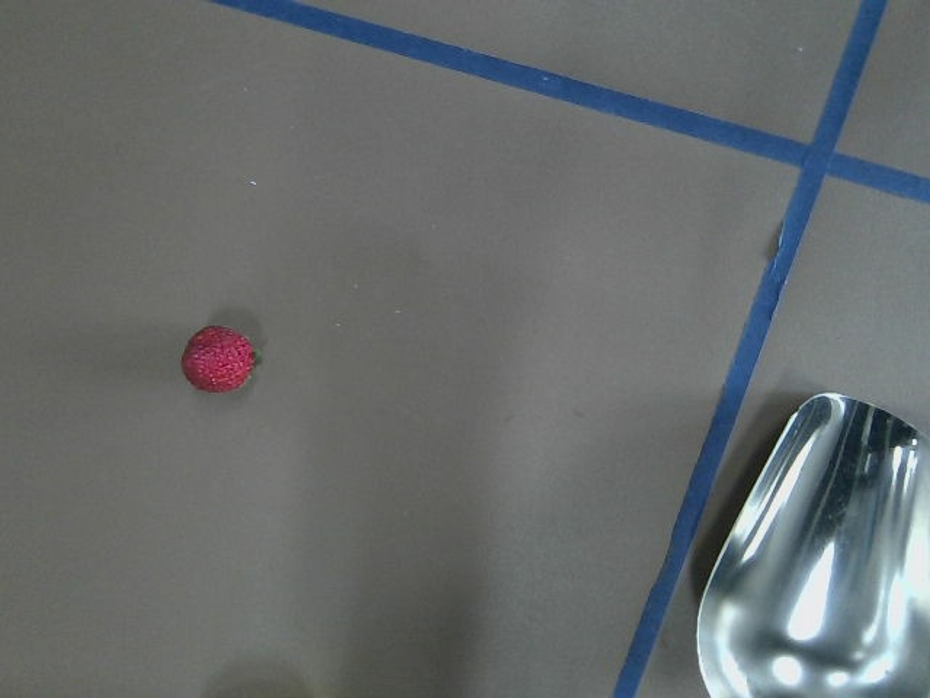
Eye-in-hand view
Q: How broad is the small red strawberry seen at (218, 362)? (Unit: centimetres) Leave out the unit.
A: 3.1
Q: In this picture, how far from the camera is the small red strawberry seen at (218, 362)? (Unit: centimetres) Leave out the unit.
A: 30.5
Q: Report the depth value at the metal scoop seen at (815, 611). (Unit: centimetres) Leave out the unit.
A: 28.6
